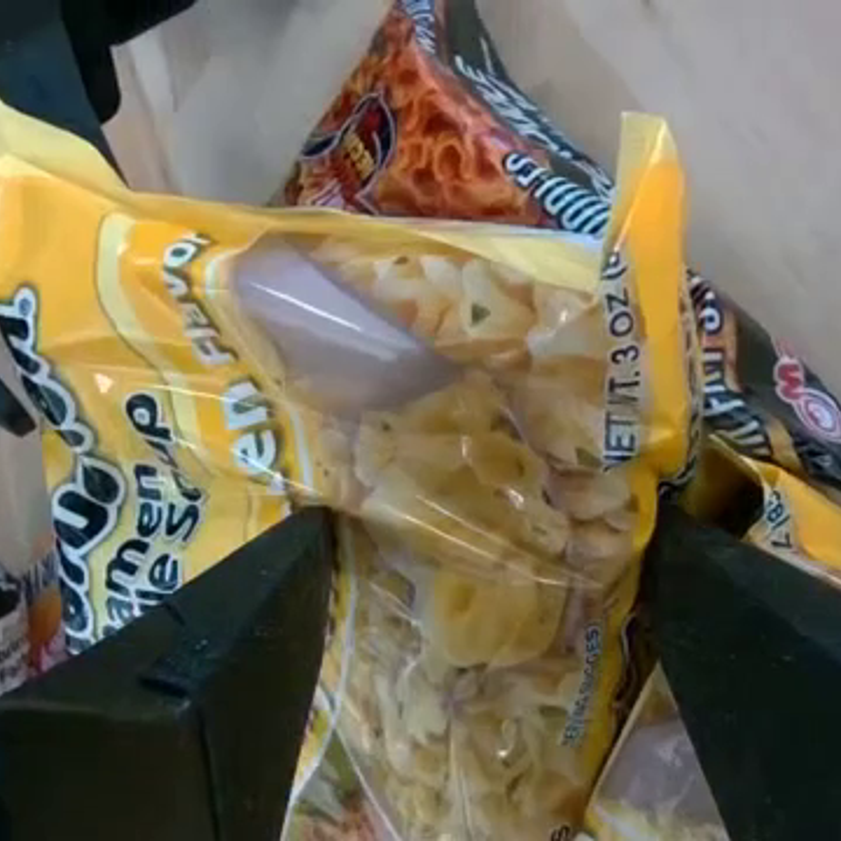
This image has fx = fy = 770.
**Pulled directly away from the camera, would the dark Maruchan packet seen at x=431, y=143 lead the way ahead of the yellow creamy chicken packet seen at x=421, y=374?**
yes

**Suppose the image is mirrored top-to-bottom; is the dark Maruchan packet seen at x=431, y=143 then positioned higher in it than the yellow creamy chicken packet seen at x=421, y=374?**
no

